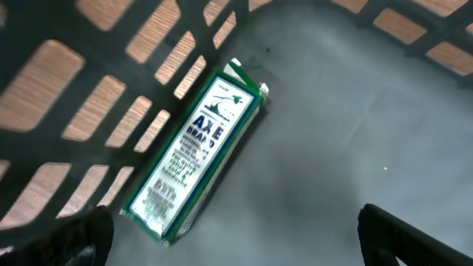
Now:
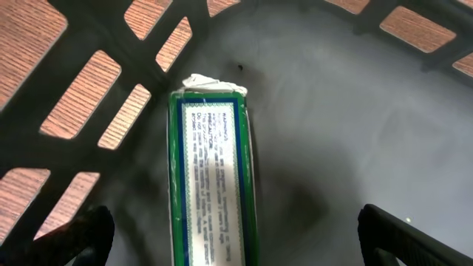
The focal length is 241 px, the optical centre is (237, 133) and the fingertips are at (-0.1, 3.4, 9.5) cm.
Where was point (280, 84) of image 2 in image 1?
[295, 64]
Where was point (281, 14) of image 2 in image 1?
[300, 11]
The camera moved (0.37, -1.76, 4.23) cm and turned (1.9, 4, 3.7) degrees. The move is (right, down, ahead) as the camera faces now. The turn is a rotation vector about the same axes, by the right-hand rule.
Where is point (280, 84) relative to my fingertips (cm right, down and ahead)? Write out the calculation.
Same point in image 1: (295, 64)
Lens distortion: small
With the camera's turn undone = (295, 64) rotated by (-1.9, -4, -3.7) degrees = (273, 70)
Shift in y = 70 − 84 = -14 px
Pixels from centre = 70 − 133 = -63 px
Depth = (focal length × move down − pixels from centre × move ahead) ÷ shift = (241 × (-1.76) − (-63) × 4.23) ÷ (-14) = (-424.16 − (-266.49)) ÷ (-14) = -157.67 ÷ (-14) = 11.3 cm
Right of the camera = (x − centre x) × depth ÷ focal length = (280 − 237) × 11.3 ÷ 241 = 2.0 cm
Down from the camera = (y − centre y) × depth ÷ focal length = (84 − 133) × 11.3 ÷ 241 = -2.3 cm
Offset = (right, down, depth) − fingertips = (2.0, -2.3, 11.3) − (-0.1, 3.4, 9.5) = (2.1, -5.7, 1.8) cm
Between the fingers? no
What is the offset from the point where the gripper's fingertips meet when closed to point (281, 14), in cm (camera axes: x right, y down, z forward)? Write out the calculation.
Same point in image 1: (300, 11)
Lens distortion: small
With the camera's turn undone = (300, 11) rotated by (-1.9, -4, -3.7) degrees = (274, 19)
Shift in x = 274 − 281 = -7 px, too small to triangulate
Depth by eye ≈ 11.0 cm
Right of the camera = (x − centre x) × depth ÷ focal length = (281 − 237) × 11.0 ÷ 241 = 2.0 cm
Down from the camera = (y − centre y) × depth ÷ focal length = (14 − 133) × 11.0 ÷ 241 = -5.4 cm
Offset = (right, down, depth) − fingertips = (2.0, -5.4, 11.0) − (-0.1, 3.4, 9.5) = (2.1, -8.8, 1.5) cm
Between the fingers? no
